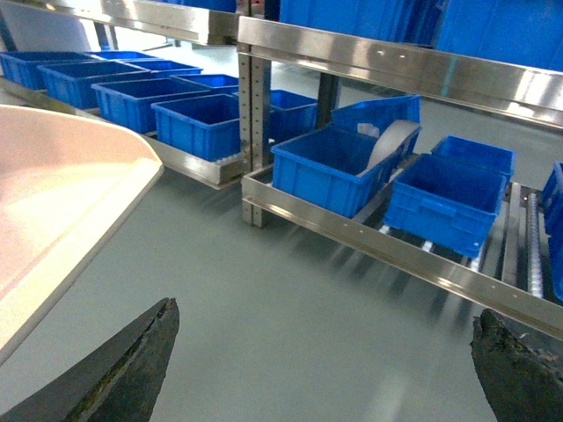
Query: For the next grasp on the beige tray, shift left or shift right? Tell me briefly.
Result: Left, that's it.
Query: From the tips of the fingers, how far forward along the approach axis is the beige tray? Tell me briefly.
Result: I'd say 18 cm.
